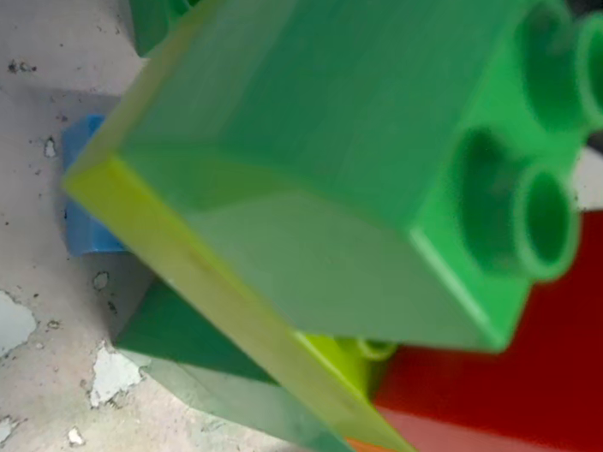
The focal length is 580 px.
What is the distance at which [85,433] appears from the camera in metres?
0.145

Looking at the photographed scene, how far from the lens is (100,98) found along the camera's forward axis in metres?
0.155

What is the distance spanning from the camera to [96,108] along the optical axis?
154 mm

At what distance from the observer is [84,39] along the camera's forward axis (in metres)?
0.153

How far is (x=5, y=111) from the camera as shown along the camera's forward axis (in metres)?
0.138

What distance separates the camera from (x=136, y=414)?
0.155 meters

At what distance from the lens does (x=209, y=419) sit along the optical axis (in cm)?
17.0
